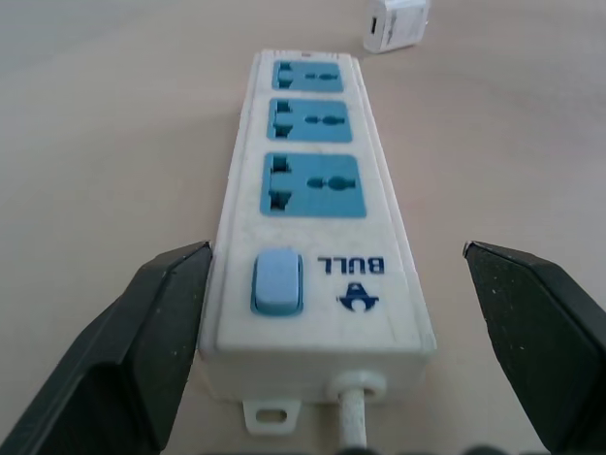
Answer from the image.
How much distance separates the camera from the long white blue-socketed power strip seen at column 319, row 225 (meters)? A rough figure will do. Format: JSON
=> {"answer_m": 0.11}
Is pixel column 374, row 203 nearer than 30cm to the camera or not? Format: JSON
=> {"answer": true}
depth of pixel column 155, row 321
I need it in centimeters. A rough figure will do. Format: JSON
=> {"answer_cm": 7}
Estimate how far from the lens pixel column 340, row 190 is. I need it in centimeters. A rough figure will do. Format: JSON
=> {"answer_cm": 13}
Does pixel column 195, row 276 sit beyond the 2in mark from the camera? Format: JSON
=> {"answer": true}
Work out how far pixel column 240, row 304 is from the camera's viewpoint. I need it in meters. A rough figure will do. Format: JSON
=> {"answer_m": 0.09}
